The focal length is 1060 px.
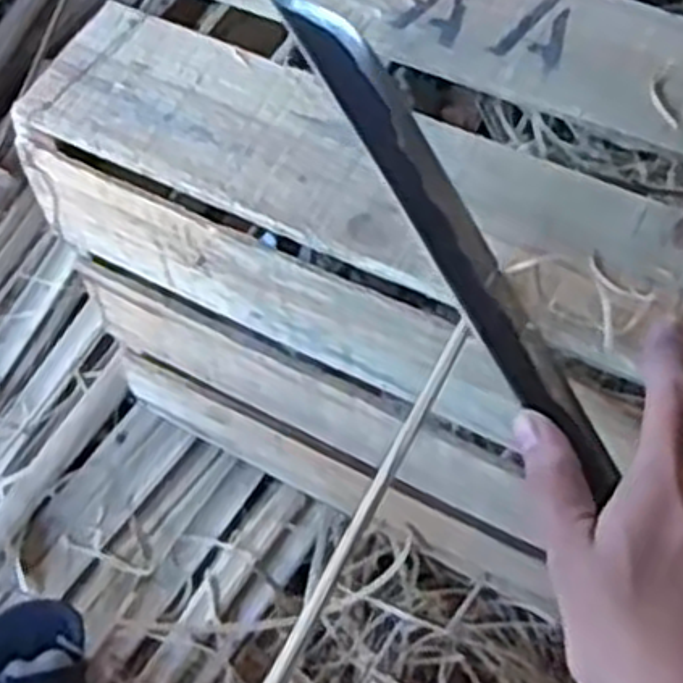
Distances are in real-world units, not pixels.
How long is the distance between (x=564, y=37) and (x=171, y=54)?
215 mm

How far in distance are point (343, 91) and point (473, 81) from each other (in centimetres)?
9.7

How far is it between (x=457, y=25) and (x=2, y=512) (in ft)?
1.619

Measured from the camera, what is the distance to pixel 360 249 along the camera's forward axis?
1.669ft

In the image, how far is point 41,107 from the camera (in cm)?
55.6

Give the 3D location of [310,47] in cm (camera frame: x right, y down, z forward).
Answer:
(-1.4, -13.7, 48.4)

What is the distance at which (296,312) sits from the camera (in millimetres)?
566

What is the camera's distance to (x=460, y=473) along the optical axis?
25.01 inches

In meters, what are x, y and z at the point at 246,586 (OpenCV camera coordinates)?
(-0.070, 0.172, 0.815)

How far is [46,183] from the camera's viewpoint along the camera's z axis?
0.600m

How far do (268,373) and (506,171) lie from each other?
212 mm

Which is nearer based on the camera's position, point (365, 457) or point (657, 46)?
point (657, 46)

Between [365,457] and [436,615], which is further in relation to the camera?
[436,615]

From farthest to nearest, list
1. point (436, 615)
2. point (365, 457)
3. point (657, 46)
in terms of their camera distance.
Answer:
1. point (436, 615)
2. point (365, 457)
3. point (657, 46)

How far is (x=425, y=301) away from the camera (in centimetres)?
49.6

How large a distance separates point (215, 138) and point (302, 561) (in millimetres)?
380

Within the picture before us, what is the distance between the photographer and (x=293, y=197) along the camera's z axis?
0.525m

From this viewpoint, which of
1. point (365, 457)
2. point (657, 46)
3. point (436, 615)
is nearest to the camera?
point (657, 46)

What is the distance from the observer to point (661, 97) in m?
0.536

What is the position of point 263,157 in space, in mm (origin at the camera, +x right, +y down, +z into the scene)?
(-40, -94, 535)

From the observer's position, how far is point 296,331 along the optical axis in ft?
1.909

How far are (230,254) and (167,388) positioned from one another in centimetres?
26.4
